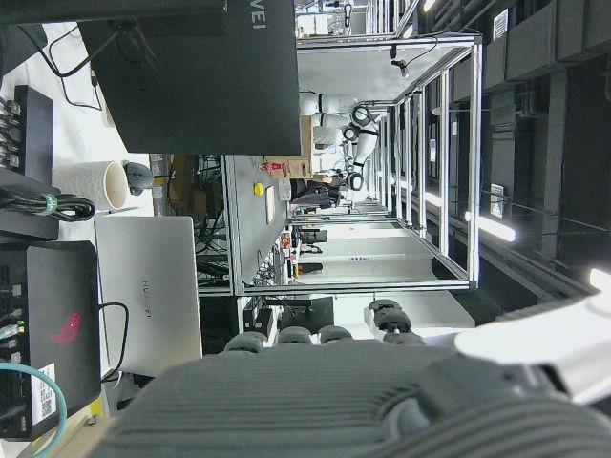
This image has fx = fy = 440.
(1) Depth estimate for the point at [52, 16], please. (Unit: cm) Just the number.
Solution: 50.7
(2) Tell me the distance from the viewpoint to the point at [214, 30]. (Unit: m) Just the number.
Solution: 0.609
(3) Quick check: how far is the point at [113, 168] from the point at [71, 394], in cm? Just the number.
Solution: 36.2
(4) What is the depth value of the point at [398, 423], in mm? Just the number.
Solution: 79
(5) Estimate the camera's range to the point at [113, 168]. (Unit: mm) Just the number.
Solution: 730
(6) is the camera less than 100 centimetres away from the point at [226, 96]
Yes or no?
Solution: yes
